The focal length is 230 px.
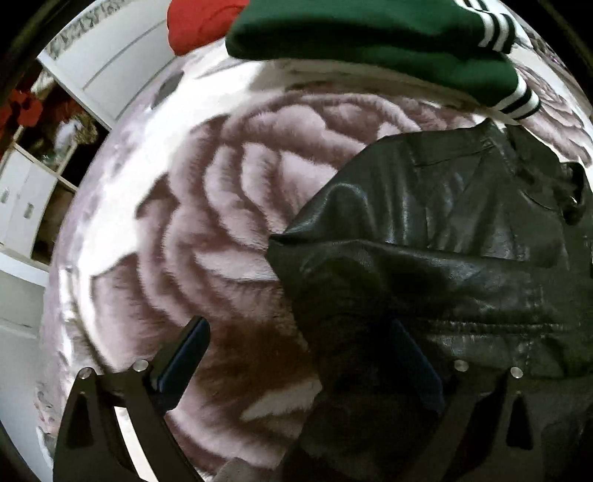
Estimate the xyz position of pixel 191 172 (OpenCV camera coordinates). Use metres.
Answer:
(-0.103, -0.076, 0.196)

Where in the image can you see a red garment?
[196, 22]

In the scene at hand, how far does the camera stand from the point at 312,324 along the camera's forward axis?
0.128 m

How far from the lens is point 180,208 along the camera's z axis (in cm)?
18.5

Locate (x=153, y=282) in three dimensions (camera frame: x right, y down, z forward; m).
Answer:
(-0.125, 0.028, 0.168)

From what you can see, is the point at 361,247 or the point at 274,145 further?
the point at 274,145

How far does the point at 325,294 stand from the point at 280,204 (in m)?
0.075

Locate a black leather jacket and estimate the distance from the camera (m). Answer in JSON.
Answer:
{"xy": [426, 241], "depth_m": 0.130}

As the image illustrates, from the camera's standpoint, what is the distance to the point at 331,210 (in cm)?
14.2

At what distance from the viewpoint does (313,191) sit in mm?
160

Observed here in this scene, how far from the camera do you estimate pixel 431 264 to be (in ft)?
0.363

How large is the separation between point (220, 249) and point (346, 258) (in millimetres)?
92

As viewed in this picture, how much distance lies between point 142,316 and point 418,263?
8.57 inches

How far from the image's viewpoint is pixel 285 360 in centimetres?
12.8

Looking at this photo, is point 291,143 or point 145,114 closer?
point 291,143

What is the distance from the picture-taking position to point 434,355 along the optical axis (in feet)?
0.228

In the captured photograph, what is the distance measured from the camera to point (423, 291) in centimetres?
11.4

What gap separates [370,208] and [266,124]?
0.433 feet

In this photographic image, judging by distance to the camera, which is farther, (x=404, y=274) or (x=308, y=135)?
(x=308, y=135)

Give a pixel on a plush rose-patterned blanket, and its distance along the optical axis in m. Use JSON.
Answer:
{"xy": [222, 185], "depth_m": 0.180}
